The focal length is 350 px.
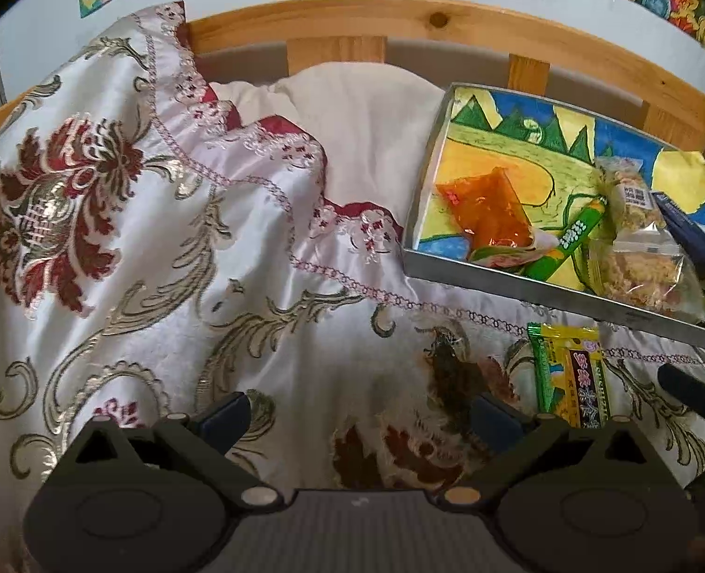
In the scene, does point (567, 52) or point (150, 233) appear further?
point (567, 52)

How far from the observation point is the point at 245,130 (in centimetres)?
26.9

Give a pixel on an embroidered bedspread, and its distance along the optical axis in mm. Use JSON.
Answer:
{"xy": [181, 248], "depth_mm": 201}

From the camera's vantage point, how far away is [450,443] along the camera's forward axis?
165 mm

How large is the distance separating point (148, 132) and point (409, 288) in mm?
280

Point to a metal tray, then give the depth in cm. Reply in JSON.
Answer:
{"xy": [536, 286], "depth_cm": 20.6}

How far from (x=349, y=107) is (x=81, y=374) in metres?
0.319

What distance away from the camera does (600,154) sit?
0.291 metres

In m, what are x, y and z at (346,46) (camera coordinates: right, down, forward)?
(-0.009, -0.277, 0.329)

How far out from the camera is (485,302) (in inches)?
8.91

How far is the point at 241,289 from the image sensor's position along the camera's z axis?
0.199m

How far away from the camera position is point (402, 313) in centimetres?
23.0

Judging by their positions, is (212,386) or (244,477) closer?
(244,477)

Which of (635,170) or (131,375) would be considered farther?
(635,170)

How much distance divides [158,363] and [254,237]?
101 millimetres

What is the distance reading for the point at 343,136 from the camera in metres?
0.310

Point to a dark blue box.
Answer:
[689, 234]

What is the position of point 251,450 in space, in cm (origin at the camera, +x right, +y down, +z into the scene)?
(-5.5, 8.8, 16.7)

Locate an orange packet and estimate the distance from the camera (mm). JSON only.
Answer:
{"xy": [487, 212], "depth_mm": 256}

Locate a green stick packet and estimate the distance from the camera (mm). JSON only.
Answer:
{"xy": [568, 242], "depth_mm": 229}

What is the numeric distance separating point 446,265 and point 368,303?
0.194 feet

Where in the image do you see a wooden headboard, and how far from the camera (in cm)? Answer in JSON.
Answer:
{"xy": [339, 21], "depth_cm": 30.8}

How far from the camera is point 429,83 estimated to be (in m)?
0.336
